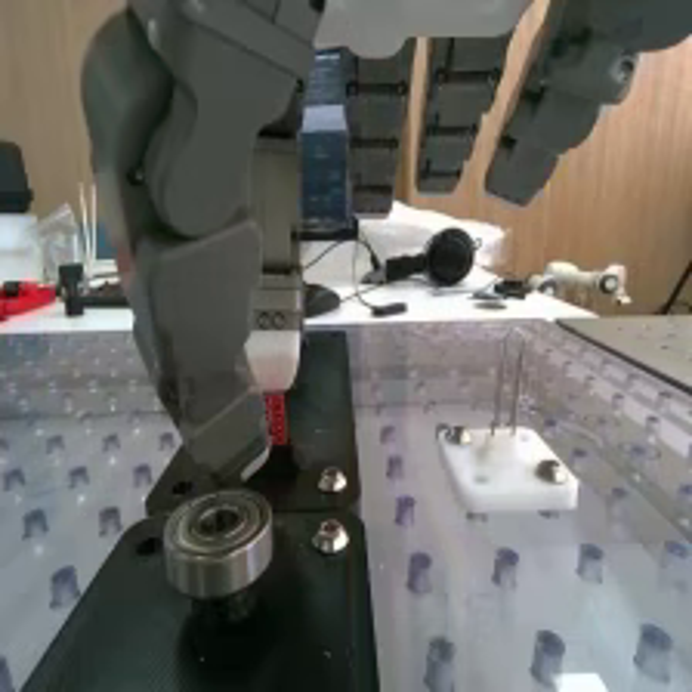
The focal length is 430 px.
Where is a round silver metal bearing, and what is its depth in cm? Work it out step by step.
Pixel: (220, 545)
Edges: (165, 543), (273, 543)
Span in the image = 273 - 165 = 108 px
Physical span: about 2.3 cm
Distance from the camera = focal length * physical span / span in the image = 430 * 2.3 / 108 = 9.2 cm
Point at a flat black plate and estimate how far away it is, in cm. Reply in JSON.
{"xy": [304, 619], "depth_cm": 9.3}
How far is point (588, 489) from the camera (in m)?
0.150
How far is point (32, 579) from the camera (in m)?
0.119
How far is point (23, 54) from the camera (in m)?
2.500
